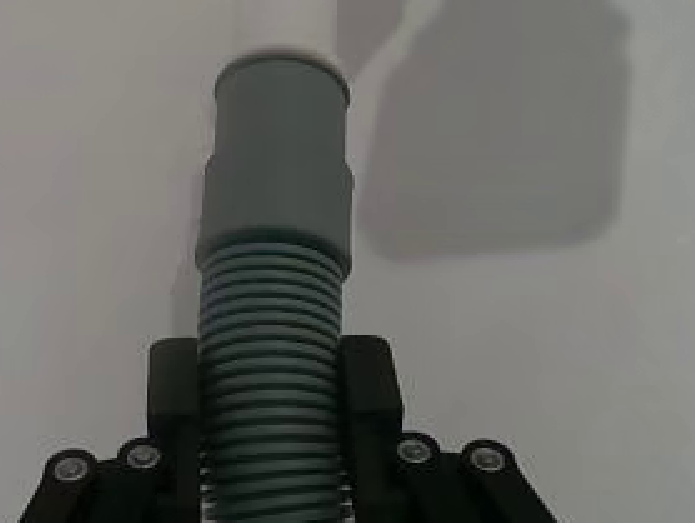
How much distance lies between the spot at (283,3) and the point at (213,416), point to point (centimetres)? Use a full sentence.
=> distance from the spot at (283,3) to the point at (213,416) is roughly 7.6 cm
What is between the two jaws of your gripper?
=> a ribbed hose
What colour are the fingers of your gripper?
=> The gripper's fingers are black.
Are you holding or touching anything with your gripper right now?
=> Yes, my gripper's jaws are closed around a ribbed, flexible hose.
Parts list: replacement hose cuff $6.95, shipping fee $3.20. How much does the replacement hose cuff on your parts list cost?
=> $6.95
Out of the spot at (283,3) and the point at (461,271), which one is the farther away? Use a full sentence.
=> For the spot at (283,3) versus the point at (461,271), the deeper object is the point at (461,271).
Please tell me the depth of the point at (141,191) as seen from the camera. Measure in centimetres. Use a full sentence.
=> The distance from the camera to the point at (141,191) is 27.1 cm.
